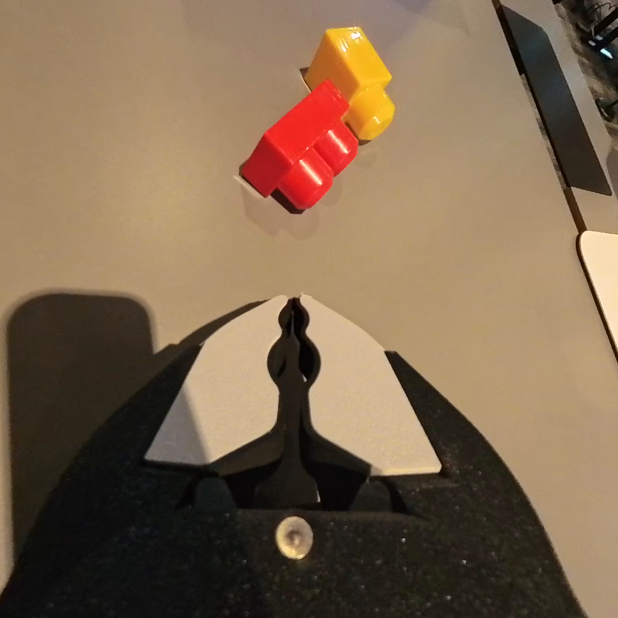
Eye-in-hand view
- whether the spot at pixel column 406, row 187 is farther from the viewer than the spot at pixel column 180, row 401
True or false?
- true
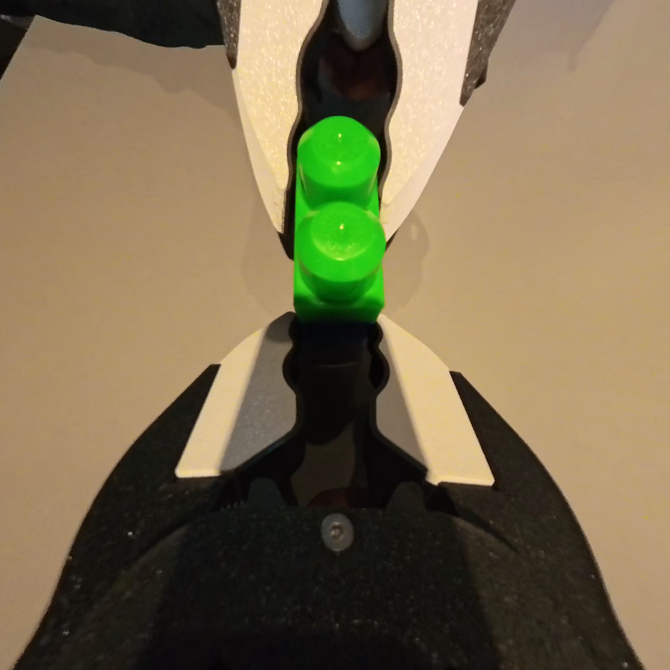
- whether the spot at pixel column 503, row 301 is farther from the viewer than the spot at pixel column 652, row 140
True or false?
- false
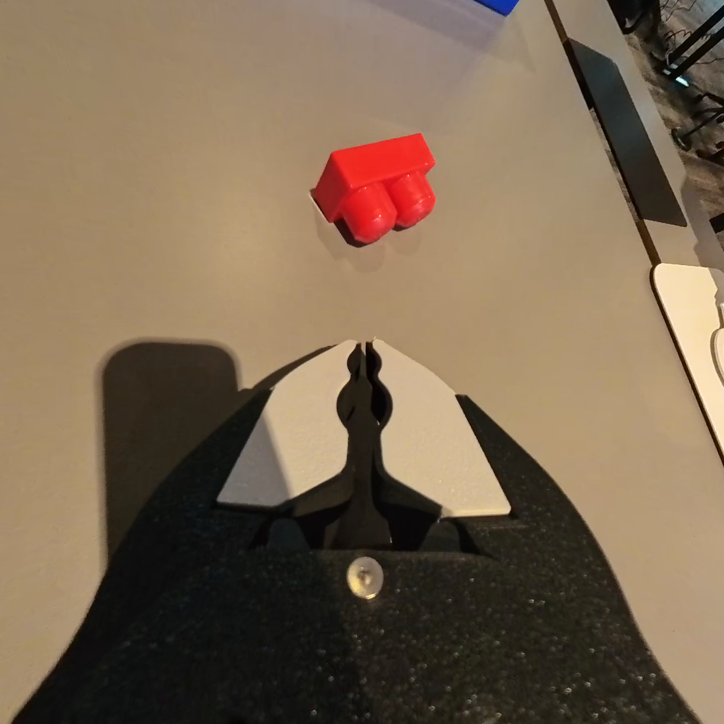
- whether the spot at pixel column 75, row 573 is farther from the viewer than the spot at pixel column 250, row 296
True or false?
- false
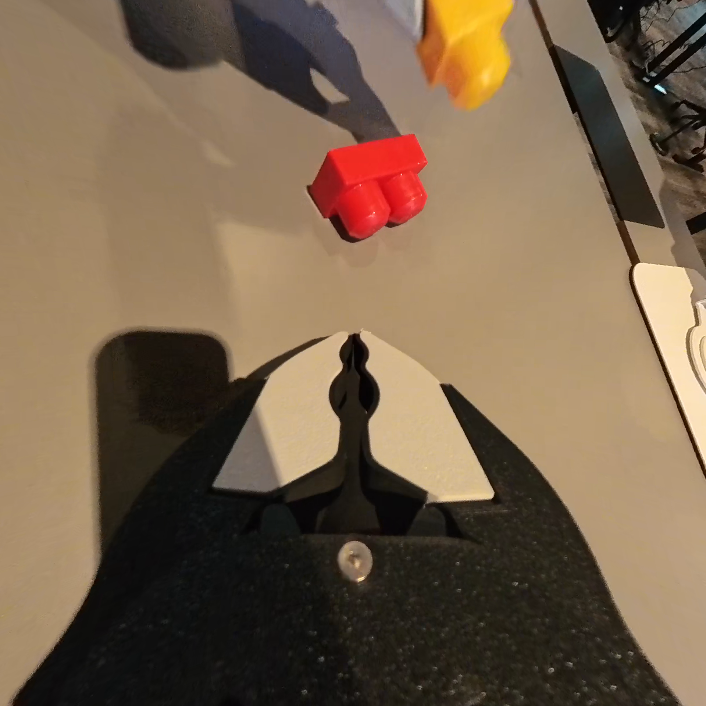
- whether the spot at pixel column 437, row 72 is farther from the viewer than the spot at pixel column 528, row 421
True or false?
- false
